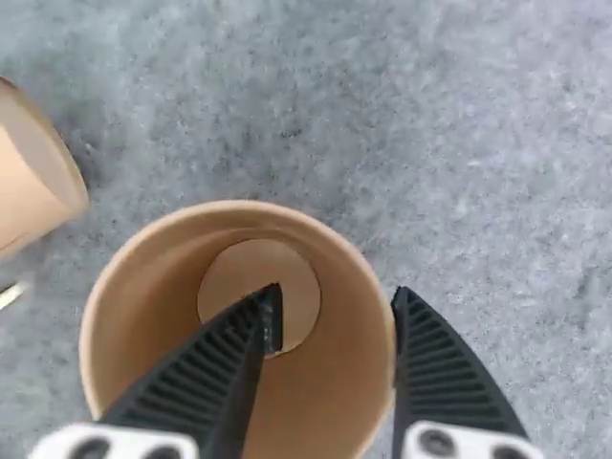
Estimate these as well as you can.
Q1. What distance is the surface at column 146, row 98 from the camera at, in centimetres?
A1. 17.5 cm.

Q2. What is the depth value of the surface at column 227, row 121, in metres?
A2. 0.177 m.

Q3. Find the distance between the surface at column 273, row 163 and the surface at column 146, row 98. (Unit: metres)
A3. 0.056 m.

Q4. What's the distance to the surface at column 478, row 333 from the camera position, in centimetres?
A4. 18.9 cm.

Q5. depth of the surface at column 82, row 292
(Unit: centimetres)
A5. 17.8 cm.

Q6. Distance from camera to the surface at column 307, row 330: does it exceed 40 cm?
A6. No.

